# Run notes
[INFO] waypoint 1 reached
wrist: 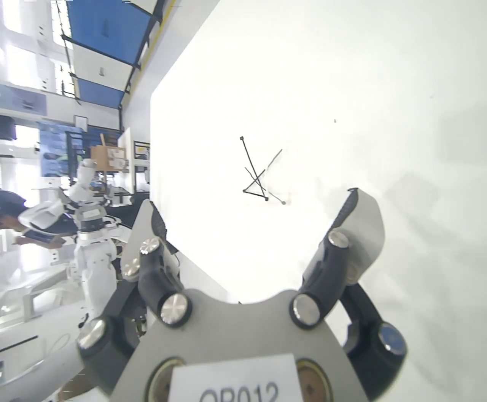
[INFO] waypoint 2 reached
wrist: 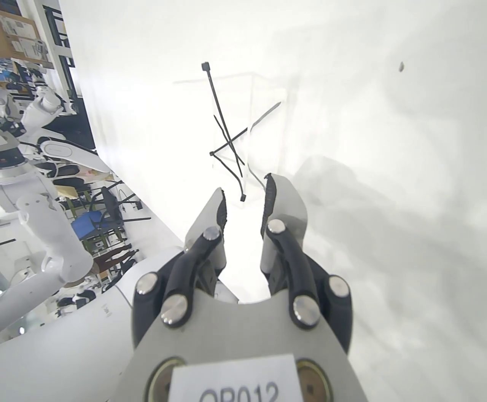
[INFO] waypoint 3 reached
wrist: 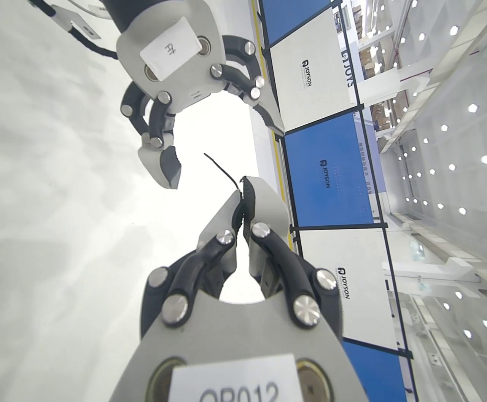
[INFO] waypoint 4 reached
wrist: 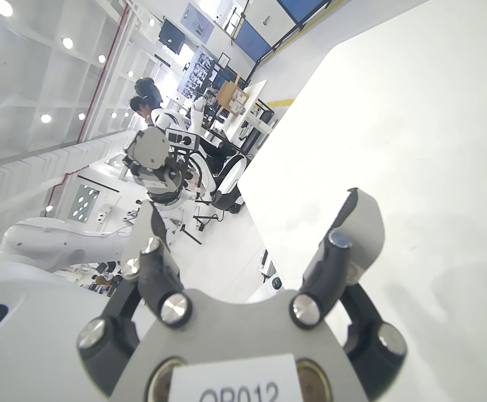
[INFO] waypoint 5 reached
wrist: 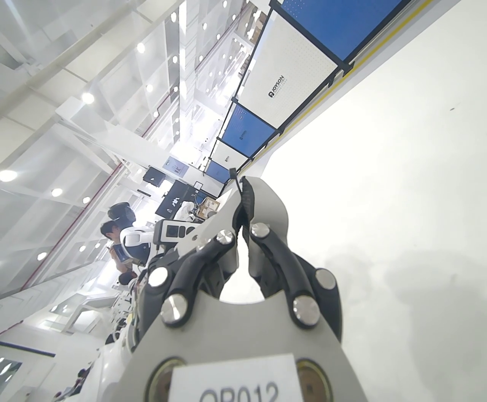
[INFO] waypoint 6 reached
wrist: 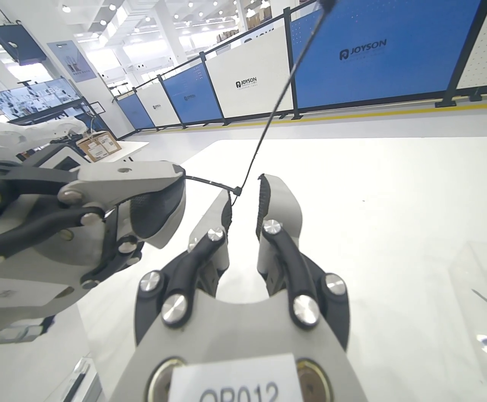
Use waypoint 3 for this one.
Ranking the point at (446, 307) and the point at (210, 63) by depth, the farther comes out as the point at (446, 307).
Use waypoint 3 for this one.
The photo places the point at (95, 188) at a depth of 9.1 inches.
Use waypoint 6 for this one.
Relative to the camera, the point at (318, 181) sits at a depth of 13.2 inches.
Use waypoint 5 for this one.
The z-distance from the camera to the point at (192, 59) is 230.1 inches.
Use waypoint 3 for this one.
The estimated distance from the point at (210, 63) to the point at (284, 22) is 131.8 inches.
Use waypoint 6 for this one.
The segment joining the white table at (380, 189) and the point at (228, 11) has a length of 242.1 inches.
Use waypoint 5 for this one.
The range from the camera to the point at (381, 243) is 7.2 inches.
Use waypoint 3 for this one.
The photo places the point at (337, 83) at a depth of 84.4 inches.
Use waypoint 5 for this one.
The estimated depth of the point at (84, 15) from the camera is 147.9 inches.
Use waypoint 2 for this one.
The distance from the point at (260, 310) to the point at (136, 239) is 181.4 inches.
